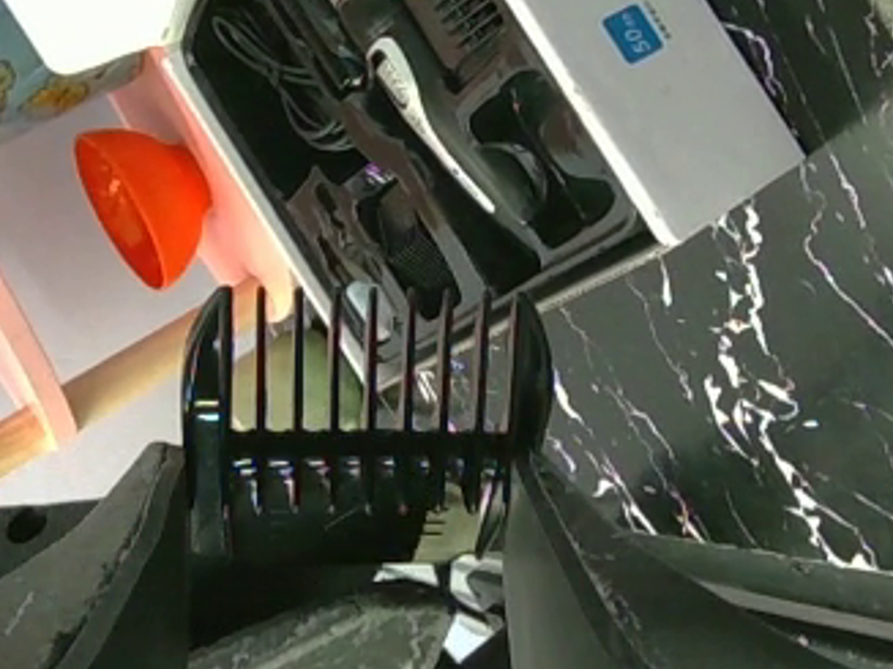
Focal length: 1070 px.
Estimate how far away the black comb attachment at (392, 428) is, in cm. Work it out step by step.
Actual size ≈ 4.6 cm
Edge pixels: (183, 425), (544, 431)
Size in the image = √((544 − 183)² + (431 − 425)²) = 361 px
Depth = focal length × actual size ÷ size in the image = 1070 × 4.6 ÷ 361 = 13.6 cm
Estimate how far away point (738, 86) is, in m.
0.32
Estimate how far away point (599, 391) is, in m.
0.49
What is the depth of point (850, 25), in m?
0.29
